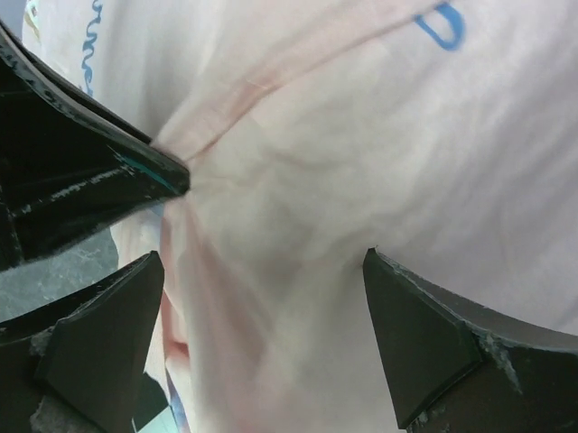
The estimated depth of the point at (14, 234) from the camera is 5.2 in.
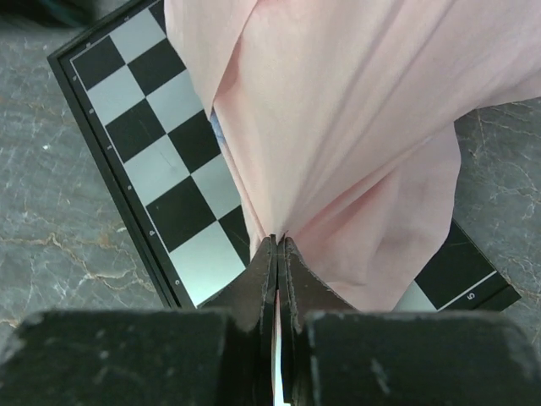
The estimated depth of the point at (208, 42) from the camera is 6.6 in.
